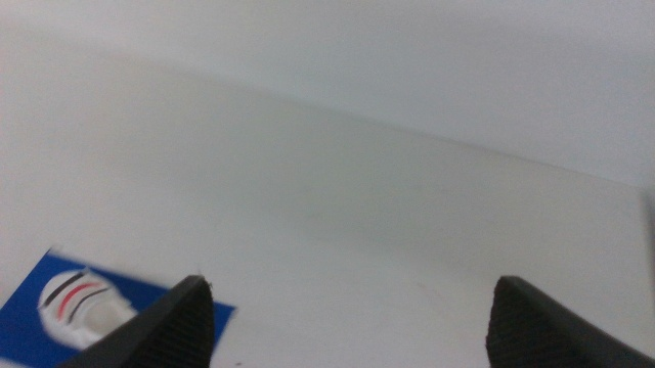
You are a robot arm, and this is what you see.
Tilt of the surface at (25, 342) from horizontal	3°
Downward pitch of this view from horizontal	50°
